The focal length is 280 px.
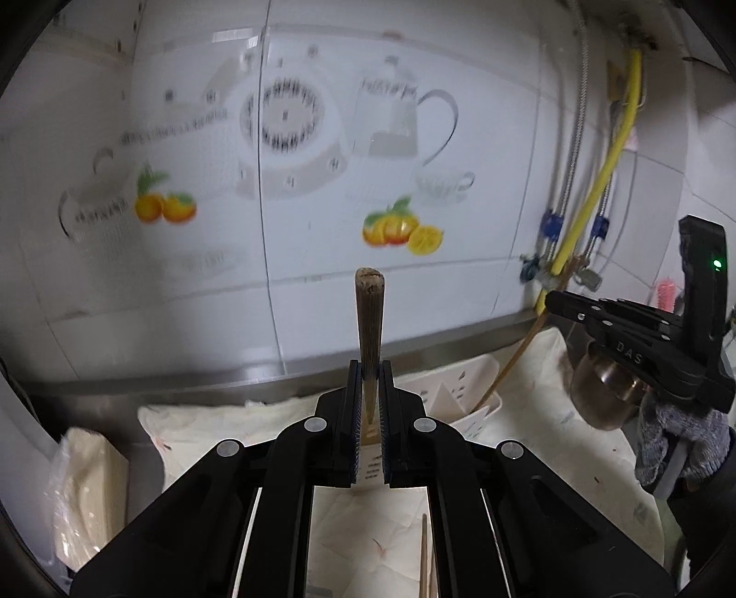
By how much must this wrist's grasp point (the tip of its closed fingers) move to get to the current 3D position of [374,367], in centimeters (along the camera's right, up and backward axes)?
(0.2, 0.7, 1.9)

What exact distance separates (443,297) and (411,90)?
0.856 feet

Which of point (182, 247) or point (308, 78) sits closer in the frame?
point (308, 78)

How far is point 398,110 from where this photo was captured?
22.6cm

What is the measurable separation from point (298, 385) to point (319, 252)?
163 millimetres

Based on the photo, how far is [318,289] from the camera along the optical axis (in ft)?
0.991

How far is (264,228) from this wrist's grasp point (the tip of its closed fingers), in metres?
0.181

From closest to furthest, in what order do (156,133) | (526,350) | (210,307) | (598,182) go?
(156,133) → (210,307) → (598,182) → (526,350)

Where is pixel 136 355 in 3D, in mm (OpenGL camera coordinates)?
(-287, -71, -253)

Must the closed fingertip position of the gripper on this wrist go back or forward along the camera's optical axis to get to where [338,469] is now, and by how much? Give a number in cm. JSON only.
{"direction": "back", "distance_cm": 7.0}

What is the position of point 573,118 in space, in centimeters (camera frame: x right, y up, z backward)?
(31.1, 27.3, -28.3)

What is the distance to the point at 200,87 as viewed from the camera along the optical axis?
0.505 ft

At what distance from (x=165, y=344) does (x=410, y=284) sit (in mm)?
306

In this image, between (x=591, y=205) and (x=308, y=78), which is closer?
(x=308, y=78)

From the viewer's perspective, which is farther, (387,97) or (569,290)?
(569,290)

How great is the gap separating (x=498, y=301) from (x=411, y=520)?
34.7cm

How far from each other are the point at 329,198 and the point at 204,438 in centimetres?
33.2

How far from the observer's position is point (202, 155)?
0.189m

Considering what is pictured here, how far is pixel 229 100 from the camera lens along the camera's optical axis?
0.563 feet

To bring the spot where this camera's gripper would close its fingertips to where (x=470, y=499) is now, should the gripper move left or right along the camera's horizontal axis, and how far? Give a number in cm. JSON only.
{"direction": "right", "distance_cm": 2.1}

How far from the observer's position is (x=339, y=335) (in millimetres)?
346

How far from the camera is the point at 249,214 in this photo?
0.764 feet

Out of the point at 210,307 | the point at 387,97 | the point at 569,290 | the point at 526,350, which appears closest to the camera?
the point at 387,97

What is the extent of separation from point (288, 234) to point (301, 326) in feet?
0.365

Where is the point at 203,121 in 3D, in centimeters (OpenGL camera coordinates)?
(-14.0, 14.7, -17.2)

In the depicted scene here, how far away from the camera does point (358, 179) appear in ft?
0.828

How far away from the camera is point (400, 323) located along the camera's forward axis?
37.1 centimetres
